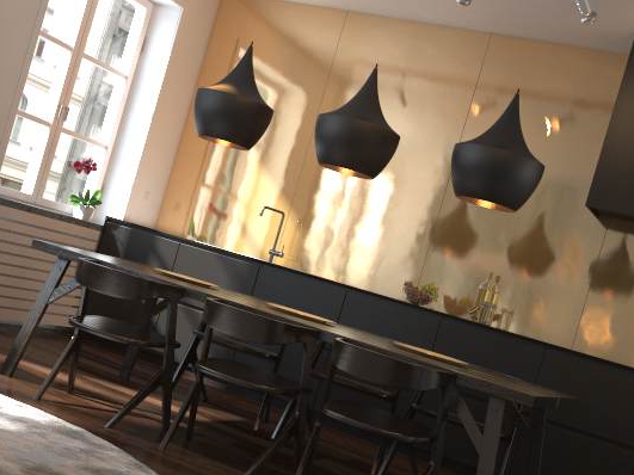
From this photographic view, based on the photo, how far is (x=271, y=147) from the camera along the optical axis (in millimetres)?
7770

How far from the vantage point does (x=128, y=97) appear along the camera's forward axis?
7.74 meters

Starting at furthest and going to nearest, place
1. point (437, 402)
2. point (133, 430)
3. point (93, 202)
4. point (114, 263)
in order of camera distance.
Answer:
point (93, 202)
point (437, 402)
point (114, 263)
point (133, 430)

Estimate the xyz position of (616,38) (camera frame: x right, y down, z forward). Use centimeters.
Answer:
(182, -121, 666)

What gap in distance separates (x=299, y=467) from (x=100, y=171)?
3.96 meters

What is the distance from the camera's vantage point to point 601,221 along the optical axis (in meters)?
6.83

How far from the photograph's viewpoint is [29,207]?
6638 mm

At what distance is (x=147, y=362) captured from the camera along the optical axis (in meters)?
7.13

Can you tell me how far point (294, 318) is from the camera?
4735 mm

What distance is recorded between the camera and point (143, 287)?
4538 millimetres

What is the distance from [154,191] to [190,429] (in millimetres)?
3467

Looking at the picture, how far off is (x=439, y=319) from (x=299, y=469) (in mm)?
2334

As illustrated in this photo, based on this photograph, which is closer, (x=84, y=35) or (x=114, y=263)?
(x=114, y=263)

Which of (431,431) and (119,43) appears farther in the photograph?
(119,43)

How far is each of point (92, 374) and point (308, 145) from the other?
2589 mm

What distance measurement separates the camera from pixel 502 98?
7183 millimetres

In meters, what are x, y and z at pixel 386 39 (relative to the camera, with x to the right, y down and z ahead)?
(0.48, -1.39, 7.55)

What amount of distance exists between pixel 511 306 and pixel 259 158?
7.02ft

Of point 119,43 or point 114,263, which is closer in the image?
point 114,263

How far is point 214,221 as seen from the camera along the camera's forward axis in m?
7.86

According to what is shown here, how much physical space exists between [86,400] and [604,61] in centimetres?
401

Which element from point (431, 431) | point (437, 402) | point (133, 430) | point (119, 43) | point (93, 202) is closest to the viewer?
point (431, 431)

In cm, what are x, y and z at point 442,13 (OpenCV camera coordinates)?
(82, -148, 713)
